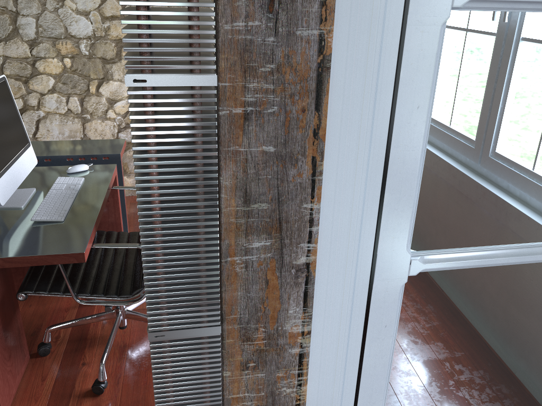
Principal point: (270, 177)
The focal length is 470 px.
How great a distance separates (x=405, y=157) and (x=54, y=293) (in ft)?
5.28

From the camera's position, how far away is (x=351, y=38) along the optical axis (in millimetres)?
628

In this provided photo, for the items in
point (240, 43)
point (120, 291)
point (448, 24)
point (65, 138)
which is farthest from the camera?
point (65, 138)

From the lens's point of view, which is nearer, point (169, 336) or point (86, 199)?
point (169, 336)

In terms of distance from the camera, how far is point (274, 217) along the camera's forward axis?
70 centimetres

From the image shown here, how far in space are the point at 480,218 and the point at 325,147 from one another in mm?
320

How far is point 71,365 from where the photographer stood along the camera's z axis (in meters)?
2.10

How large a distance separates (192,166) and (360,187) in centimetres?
26

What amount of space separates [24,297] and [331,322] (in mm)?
1475

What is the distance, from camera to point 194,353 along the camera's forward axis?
30.1 inches

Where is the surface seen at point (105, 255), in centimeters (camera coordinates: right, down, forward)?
(-75, 36, 213)

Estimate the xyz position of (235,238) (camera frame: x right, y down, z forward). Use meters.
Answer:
(-0.05, 0.09, 0.70)

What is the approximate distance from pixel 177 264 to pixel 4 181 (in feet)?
4.72

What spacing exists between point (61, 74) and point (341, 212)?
125 inches

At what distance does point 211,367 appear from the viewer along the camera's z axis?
2.56ft

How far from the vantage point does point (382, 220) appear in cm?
75

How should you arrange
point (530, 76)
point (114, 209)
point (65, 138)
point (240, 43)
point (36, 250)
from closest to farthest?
point (240, 43), point (530, 76), point (36, 250), point (114, 209), point (65, 138)

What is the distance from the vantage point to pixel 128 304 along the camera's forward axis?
1880 mm

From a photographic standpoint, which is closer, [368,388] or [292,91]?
[292,91]

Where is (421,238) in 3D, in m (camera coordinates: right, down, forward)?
(0.25, 0.10, 0.79)

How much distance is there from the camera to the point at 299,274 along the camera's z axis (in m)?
0.75

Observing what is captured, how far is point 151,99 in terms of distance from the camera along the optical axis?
1.95 feet

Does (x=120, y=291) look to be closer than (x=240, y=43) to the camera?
No
